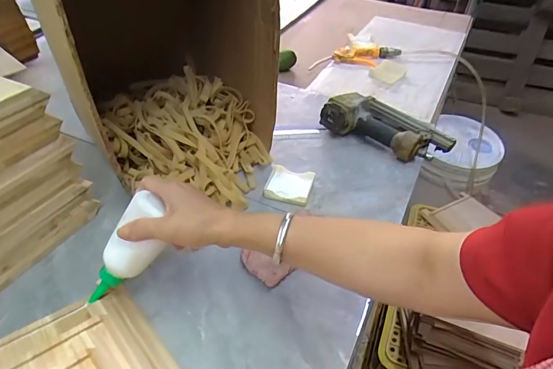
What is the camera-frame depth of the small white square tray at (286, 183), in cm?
68.0
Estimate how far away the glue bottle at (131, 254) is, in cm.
45.3
